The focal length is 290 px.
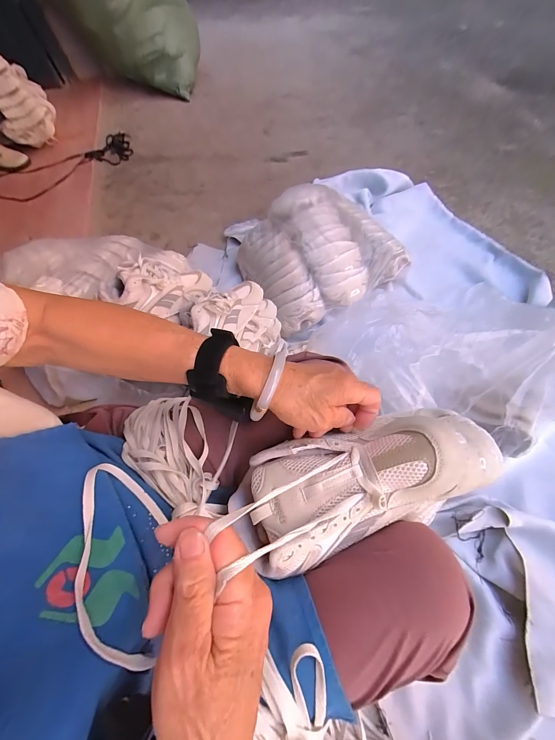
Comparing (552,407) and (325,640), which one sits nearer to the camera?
(325,640)

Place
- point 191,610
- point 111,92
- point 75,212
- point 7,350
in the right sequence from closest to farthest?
point 191,610
point 7,350
point 75,212
point 111,92

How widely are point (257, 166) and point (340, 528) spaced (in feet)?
4.907

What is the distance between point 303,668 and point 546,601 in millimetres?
598

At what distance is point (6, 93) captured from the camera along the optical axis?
1.271 m

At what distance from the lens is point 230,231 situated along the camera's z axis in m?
1.082

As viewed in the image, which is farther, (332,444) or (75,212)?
(75,212)

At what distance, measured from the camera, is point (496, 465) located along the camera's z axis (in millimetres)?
288

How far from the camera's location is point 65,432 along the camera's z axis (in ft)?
0.879

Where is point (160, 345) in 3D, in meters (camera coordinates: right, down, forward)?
(-0.098, -0.020, 0.240)

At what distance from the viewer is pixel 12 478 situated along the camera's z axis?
20.6 centimetres

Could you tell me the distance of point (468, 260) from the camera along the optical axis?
94.4 centimetres

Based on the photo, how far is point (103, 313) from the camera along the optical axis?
0.793ft

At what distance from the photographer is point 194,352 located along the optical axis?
0.241 m

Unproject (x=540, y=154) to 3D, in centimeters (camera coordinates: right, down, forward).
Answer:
(109.8, -89.9, 120.2)

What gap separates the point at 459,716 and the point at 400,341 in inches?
26.52

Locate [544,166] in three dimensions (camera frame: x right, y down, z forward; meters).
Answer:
(1.093, -0.834, 1.178)

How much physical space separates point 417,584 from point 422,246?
1093mm

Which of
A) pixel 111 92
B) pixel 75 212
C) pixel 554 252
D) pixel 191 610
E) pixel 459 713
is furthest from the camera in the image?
pixel 111 92

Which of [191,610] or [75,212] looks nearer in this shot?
[191,610]

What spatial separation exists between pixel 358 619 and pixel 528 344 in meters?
0.543

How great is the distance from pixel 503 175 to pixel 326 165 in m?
0.711

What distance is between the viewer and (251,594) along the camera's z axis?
6.14 inches
